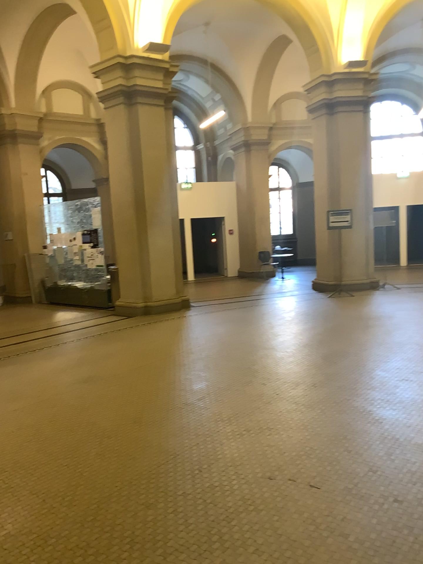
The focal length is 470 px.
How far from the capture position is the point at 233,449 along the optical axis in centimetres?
326

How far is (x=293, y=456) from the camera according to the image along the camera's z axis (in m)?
3.12

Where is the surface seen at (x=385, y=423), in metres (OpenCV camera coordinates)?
(1.32, 1.11, 3.53)

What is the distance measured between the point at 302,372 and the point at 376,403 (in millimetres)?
998

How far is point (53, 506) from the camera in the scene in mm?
2682

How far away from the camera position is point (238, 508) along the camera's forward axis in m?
2.57

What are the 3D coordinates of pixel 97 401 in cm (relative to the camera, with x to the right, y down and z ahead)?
(-105, 115, 430)

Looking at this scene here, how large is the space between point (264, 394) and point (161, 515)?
1.89 m

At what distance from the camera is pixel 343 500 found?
2.59 metres

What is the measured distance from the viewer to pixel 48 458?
10.7ft

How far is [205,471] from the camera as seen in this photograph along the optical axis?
2.98 meters

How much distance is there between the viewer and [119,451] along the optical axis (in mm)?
3303

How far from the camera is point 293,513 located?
8.22ft

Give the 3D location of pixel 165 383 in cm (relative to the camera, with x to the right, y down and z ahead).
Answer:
(-46, 108, 470)
